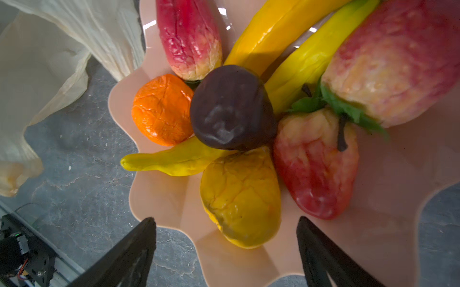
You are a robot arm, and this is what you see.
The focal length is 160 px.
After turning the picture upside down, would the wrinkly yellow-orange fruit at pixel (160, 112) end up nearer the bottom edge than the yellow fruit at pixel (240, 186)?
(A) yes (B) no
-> (A) yes
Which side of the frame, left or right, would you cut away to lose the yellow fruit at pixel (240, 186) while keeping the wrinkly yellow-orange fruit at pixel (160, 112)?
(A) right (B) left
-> (A) right
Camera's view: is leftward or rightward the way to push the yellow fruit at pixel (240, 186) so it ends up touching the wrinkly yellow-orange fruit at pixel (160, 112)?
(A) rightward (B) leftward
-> (B) leftward
